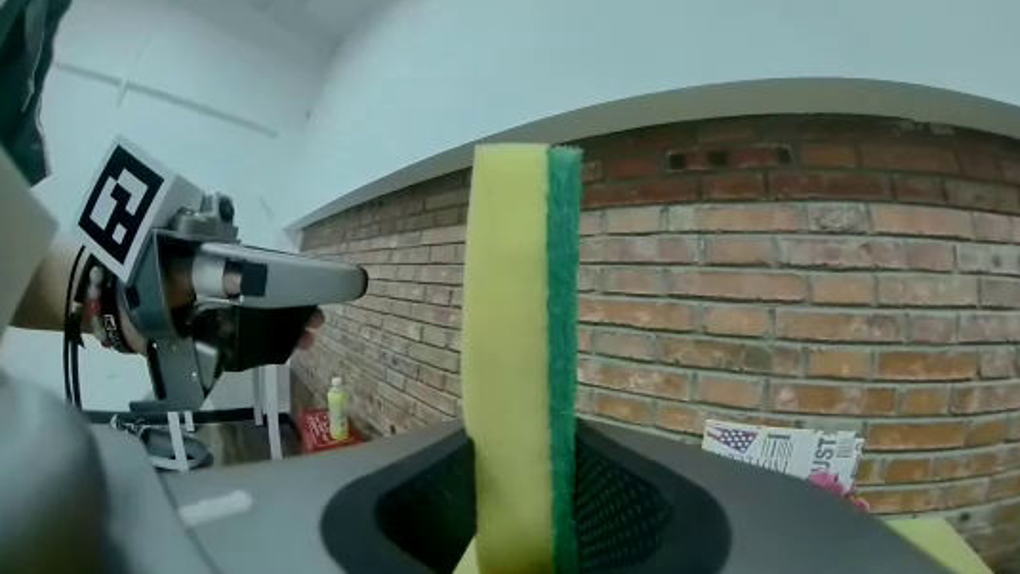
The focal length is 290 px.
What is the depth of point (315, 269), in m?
0.15
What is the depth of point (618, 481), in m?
0.07
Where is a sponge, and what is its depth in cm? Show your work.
Pixel: (523, 229)
Endpoints: (464, 374), (574, 374)
Span in the image = 574 - 464 = 110 px
Actual span ~ 3.7 cm
Depth = focal length * actual span / span in the image = 290 * 3.7 / 110 = 9.8 cm
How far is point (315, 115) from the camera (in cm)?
164.1
